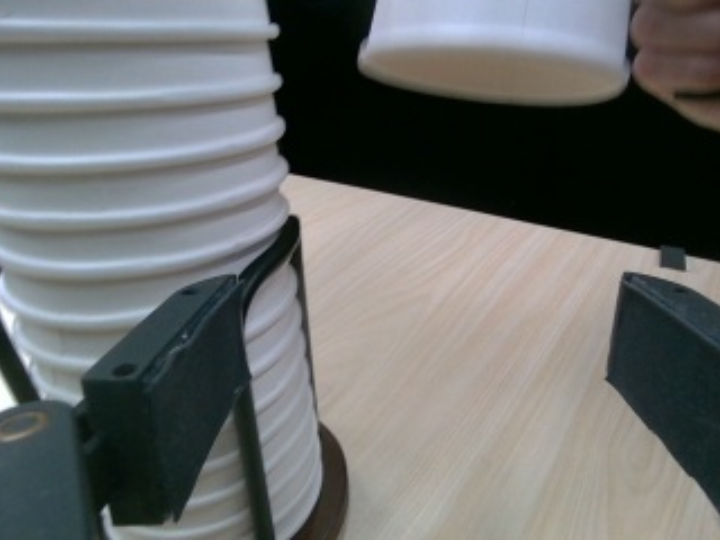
Based on this photo, what's the distance between the spot at pixel <509, 313> and the spot at pixel <619, 372>? I need it in m.
0.267 m.
Based on this photo, what's the distance between the spot at pixel <19, 106> and the spot at pixel <707, 417>? I need it in m.
0.143 m.
Based on this photo, what's the distance between the spot at pixel <248, 253> and the spot at pixel <574, 451>? I need it in m.
0.196 m.
The spot at pixel <574, 451> vs the spot at pixel <619, 372>: how much deeper into the scene is the first? I need it in m.
0.145 m.
